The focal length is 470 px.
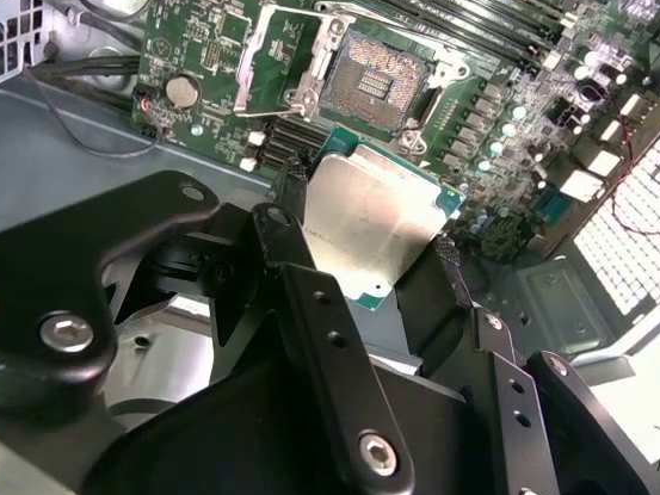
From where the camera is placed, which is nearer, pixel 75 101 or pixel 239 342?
pixel 239 342

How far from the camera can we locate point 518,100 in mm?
305

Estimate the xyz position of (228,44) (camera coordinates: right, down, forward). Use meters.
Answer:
(-0.063, -0.125, 0.291)

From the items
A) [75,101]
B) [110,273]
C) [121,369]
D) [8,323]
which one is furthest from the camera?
[121,369]

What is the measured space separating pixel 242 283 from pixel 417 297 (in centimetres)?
6.1

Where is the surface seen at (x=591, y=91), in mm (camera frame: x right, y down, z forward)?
(164, -98, 294)

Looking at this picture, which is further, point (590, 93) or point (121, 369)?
point (121, 369)

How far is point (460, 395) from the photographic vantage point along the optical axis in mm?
95

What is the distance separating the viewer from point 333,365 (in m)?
0.074

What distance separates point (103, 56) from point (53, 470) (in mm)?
317

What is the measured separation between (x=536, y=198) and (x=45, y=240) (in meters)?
0.336

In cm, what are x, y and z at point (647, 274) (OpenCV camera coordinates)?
(17.4, 1.5, 25.6)

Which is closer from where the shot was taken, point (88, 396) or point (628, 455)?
point (88, 396)

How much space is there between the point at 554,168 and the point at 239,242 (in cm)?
28.4

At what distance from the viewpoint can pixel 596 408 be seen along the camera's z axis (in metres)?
0.103

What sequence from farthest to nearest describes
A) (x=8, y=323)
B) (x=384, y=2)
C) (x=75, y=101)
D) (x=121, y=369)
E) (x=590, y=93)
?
1. (x=121, y=369)
2. (x=75, y=101)
3. (x=590, y=93)
4. (x=384, y=2)
5. (x=8, y=323)

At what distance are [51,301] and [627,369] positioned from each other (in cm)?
26.7

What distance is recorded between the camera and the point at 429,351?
0.129m

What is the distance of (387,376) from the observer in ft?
0.288

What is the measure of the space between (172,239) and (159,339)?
35.8 centimetres

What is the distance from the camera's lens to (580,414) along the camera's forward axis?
10.1 centimetres

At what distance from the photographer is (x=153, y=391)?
387 millimetres

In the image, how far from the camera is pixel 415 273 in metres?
0.150
